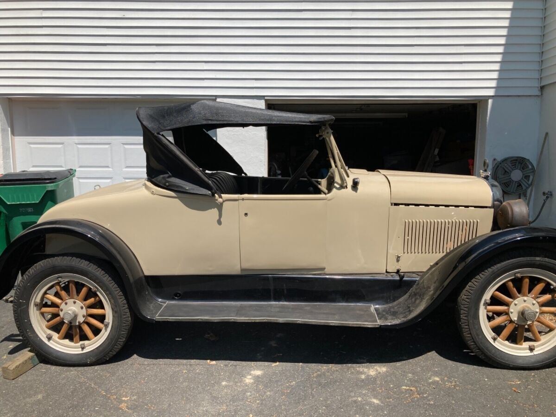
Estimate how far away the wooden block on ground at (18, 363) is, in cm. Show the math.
Edge pixels: (2, 376), (36, 355)
Real size: about 28.5 cm
Apparent size = sqrt((36 - 2)^2 + (376 - 355)^2) = 40 px
Focal length: about 420 px
Distance from the camera = focal length * real size / apparent size = 420 * 28.5 / 40 = 299.2 cm
